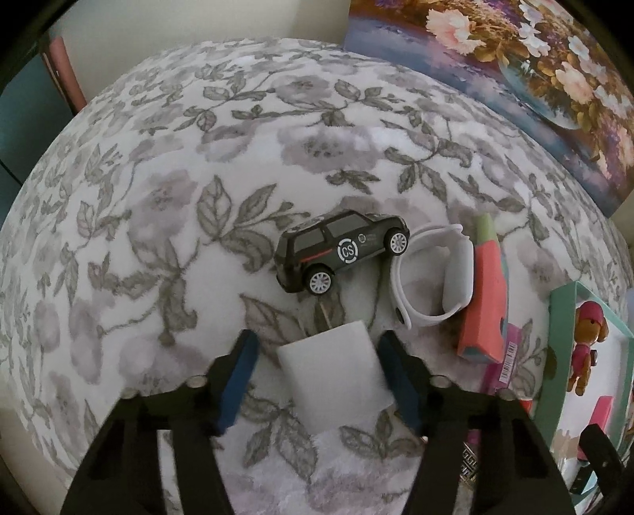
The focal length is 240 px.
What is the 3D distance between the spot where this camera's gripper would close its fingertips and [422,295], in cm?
6.6

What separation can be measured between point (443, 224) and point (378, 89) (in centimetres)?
18.0

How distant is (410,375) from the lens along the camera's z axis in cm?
7.8

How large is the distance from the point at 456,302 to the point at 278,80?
0.902ft

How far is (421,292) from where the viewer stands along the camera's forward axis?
5.20 inches

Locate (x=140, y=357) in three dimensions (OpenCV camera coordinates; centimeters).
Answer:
(-10.5, 5.1, 11.2)

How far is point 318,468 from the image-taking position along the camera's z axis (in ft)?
0.320

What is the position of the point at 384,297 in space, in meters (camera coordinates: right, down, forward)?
(0.038, 0.014, 0.131)

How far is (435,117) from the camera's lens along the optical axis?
0.194 meters

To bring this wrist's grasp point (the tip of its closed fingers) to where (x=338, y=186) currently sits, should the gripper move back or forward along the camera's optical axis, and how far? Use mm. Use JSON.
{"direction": "forward", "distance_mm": 25}

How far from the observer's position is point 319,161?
162mm

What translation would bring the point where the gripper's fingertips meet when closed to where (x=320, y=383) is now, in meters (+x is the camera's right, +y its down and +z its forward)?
(0.002, 0.011, -0.037)

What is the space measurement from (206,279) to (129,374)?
81 mm

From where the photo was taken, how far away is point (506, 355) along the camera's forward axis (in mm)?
110

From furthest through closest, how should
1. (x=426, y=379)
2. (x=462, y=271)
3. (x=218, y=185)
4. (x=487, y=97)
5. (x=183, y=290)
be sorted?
(x=487, y=97) → (x=218, y=185) → (x=183, y=290) → (x=462, y=271) → (x=426, y=379)

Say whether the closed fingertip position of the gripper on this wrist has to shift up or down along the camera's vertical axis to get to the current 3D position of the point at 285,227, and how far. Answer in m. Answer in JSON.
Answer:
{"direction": "up", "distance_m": 0.061}

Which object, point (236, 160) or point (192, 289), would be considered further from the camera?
point (236, 160)

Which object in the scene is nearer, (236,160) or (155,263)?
(155,263)

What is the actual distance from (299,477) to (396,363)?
0.274ft

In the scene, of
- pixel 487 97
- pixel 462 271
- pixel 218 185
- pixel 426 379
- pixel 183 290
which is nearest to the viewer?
pixel 426 379

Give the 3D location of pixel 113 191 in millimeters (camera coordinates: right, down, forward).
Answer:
(-178, -71, 151)

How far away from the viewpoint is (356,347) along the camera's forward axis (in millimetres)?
98

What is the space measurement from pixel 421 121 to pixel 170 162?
0.231 m

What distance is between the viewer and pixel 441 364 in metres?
0.119

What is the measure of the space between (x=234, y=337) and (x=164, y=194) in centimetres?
11.9

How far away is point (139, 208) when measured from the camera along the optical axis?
0.145 m

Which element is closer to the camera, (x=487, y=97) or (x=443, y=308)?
(x=443, y=308)
